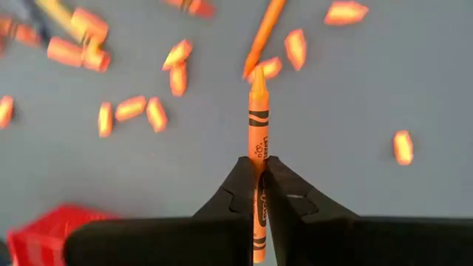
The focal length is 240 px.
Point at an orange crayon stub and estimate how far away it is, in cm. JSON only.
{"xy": [130, 108], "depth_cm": 21.7}
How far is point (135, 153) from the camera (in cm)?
24.9
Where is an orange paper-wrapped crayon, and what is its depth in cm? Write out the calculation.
Location: (155, 110)
Edges: (149, 100), (163, 129)
Size in pixels = sqrt((163 - 149)**2 + (129 - 100)**2) = 32 px
True size ~ 3.0 cm
Distance from the camera = focal length * true size / size in pixels = 240 * 3.0 / 32 = 22.5 cm
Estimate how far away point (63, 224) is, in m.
0.26
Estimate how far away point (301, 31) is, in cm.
18.0
